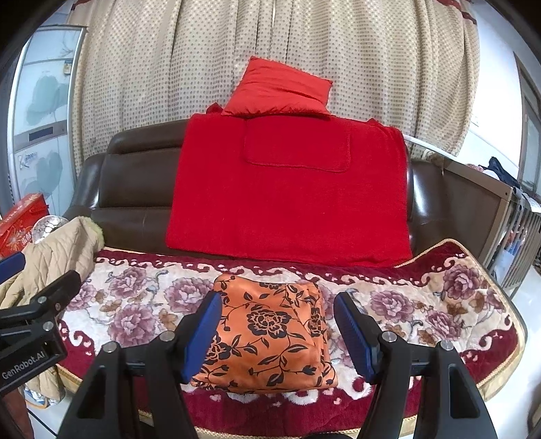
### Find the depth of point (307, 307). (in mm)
Approx. 379 mm.

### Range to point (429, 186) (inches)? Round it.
Approx. 31 in.

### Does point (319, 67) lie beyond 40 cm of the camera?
Yes.

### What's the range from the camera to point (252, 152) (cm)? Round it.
Approx. 72 cm.

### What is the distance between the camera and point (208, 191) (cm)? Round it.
Approx. 70 cm.

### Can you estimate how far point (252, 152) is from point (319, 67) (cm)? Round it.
Approx. 66 cm.

